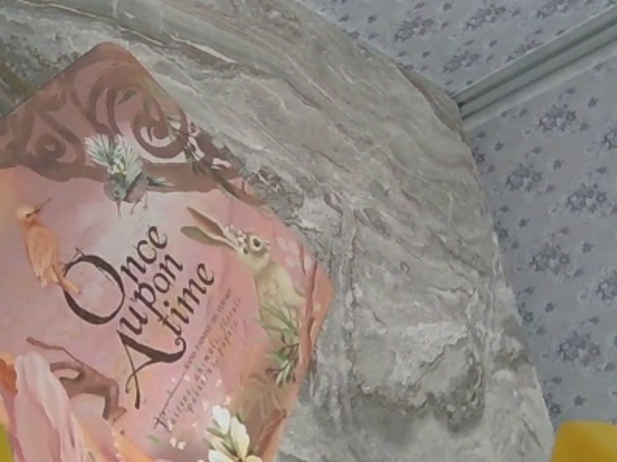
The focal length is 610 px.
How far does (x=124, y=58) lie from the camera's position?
0.933 feet

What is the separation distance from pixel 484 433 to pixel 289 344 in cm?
35.6

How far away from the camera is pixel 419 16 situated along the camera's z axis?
705 millimetres

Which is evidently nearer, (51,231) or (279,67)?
(51,231)

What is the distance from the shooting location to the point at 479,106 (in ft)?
2.876

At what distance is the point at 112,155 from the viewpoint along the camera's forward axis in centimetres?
25.8

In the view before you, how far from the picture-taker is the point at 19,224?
0.215 meters

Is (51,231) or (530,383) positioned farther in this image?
(530,383)

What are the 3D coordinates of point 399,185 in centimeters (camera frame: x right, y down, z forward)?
(9.2, -4.7, 63.2)

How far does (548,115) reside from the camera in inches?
32.65

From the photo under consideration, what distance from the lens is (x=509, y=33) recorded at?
77.0 centimetres

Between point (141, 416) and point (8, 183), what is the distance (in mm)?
100

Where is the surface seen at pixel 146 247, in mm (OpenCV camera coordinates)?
(-69, 7, 255)

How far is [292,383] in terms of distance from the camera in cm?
29.3

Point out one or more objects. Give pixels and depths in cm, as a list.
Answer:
- pink tin (140, 320): 24.1 cm

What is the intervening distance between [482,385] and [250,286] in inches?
15.53

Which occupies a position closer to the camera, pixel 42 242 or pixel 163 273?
pixel 42 242

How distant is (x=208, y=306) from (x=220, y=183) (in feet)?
0.218
